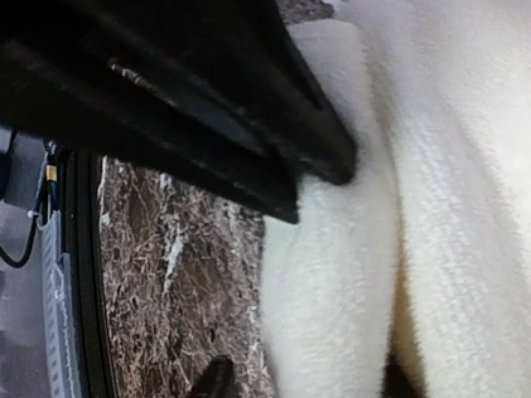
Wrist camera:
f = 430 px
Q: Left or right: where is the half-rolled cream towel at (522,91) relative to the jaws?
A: right
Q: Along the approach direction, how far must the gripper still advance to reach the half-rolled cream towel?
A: about 1.6 centimetres
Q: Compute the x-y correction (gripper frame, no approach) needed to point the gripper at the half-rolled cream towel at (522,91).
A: 4.5 centimetres to the right, 6.5 centimetres up
